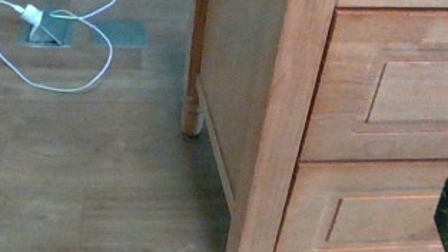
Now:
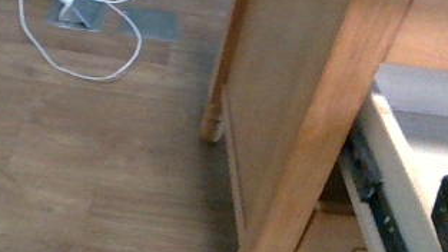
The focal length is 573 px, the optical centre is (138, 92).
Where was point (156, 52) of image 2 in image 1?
[128, 58]
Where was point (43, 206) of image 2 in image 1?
[36, 216]
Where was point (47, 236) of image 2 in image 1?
[44, 244]
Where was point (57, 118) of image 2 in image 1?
[40, 131]
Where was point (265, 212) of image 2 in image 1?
[250, 174]
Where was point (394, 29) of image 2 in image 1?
out of view
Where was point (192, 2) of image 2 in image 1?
[157, 8]
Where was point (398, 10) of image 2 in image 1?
out of view
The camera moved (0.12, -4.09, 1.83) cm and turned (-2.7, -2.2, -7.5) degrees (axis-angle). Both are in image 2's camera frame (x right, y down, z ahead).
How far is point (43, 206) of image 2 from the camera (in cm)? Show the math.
Same point in image 1: (36, 216)
Lens distortion: small
Corrected for the turn = (36, 216) rotated by (2.7, 2.2, 7.5) degrees = (46, 175)
Shift in y = 175 − 206 = -31 px
Pixels from centre = 175 − 92 = 83 px
Depth = (focal length × move down − pixels from centre × move ahead) ÷ shift = (573 × (-4.09) − 83 × 1.83) ÷ (-31) = (-2343.57 − 151.89) ÷ (-31) = -2495.46 ÷ (-31) = 80.5 cm
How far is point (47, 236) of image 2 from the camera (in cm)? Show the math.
Same point in image 1: (44, 244)
Lens distortion: small
Corrected for the turn = (44, 244) rotated by (2.7, 2.2, 7.5) degrees = (50, 203)
Shift in y = 203 − 236 = -33 px
Pixels from centre = 203 − 92 = 111 px
Depth = (focal length × move down − pixels from centre × move ahead) ÷ shift = (573 × (-4.09) − 111 × 1.83) ÷ (-33) = (-2343.57 − 203.13) ÷ (-33) = -2546.7 ÷ (-33) = 77.2 cm
